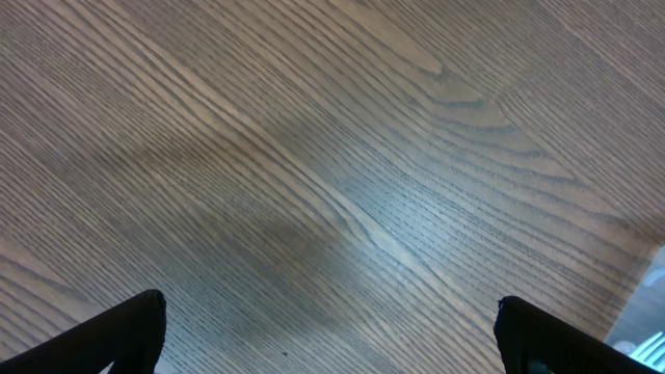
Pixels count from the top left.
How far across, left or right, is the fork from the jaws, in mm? Right 236 mm
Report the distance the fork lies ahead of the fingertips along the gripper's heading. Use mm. 101 mm
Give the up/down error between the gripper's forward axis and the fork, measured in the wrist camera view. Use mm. Down 150 mm
